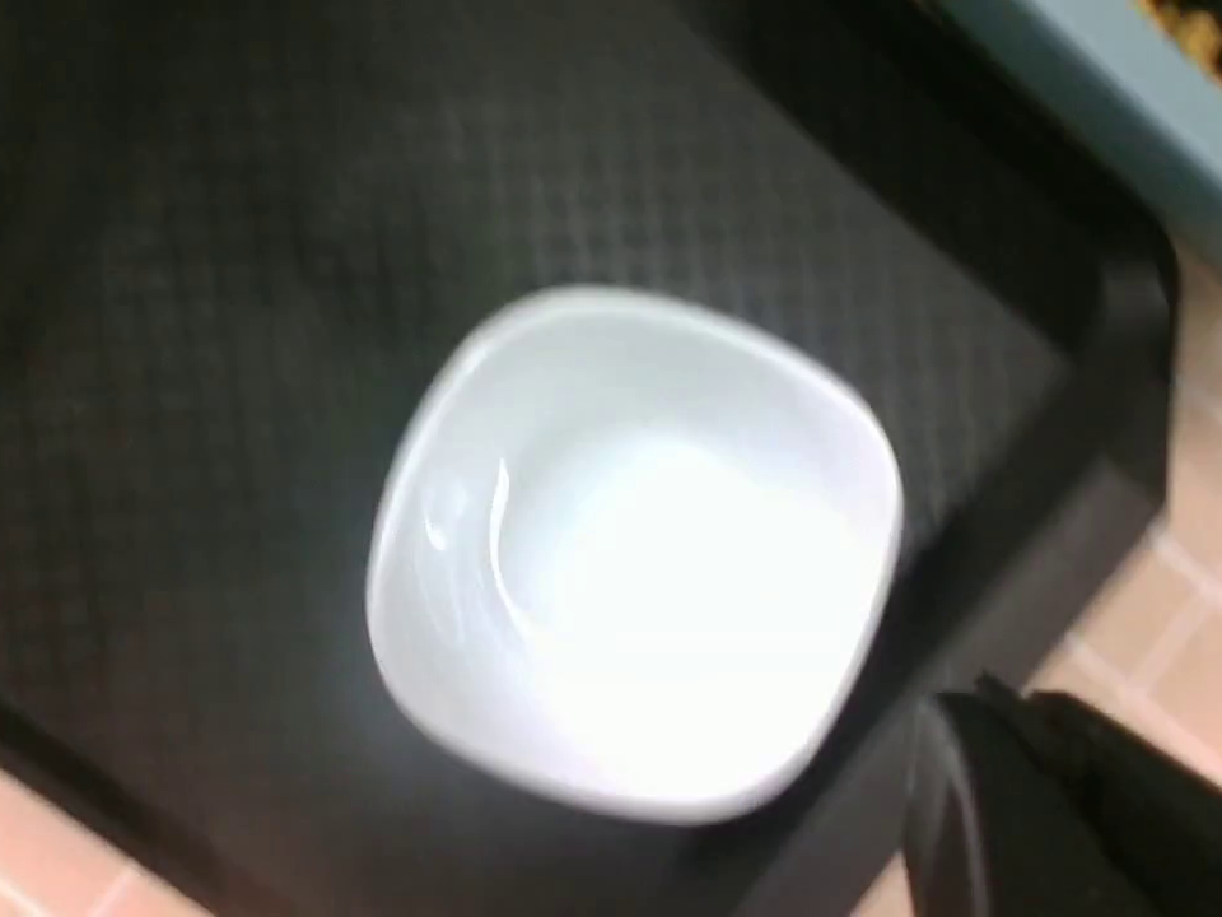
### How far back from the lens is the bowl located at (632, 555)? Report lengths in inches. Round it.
Looks like 12 in.

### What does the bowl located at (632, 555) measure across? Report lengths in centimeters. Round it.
Approximately 13 cm.

